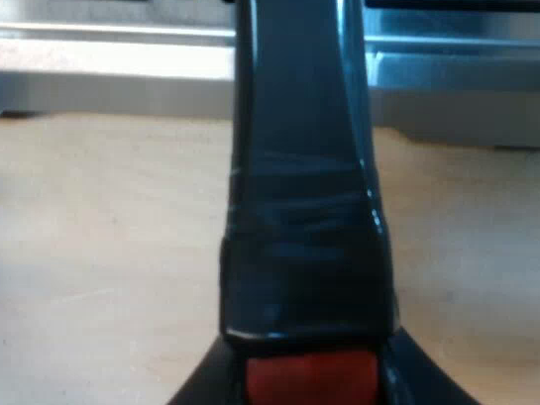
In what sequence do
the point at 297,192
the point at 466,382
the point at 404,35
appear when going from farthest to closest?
the point at 466,382 > the point at 404,35 > the point at 297,192

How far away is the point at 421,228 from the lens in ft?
0.822

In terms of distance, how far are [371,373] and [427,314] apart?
0.165 meters

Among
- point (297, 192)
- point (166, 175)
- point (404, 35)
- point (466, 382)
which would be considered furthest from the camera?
point (166, 175)

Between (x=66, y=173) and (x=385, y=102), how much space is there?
14.0cm

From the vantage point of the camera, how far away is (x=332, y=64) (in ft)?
0.311

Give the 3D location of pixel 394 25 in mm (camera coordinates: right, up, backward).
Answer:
(43, 61, -208)

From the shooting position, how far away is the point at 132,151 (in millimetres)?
266

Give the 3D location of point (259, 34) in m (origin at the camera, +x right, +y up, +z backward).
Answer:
(-0.002, 0.026, -0.096)

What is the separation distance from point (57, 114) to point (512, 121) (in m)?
0.189

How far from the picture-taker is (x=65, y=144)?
0.269 metres

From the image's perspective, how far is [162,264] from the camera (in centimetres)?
25.6

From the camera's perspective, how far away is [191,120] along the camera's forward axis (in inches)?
10.51

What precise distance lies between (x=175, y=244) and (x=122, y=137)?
5.3 centimetres

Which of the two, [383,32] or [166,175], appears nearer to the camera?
[383,32]

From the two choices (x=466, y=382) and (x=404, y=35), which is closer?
(x=404, y=35)

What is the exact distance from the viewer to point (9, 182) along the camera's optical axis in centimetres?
26.8

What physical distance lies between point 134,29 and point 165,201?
0.246 feet

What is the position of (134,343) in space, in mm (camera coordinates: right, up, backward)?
(-56, -58, -251)

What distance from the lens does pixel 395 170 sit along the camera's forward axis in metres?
0.256

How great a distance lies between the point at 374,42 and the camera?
0.207 meters

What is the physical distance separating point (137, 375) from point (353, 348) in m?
0.180

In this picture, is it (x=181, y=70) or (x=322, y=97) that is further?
(x=181, y=70)
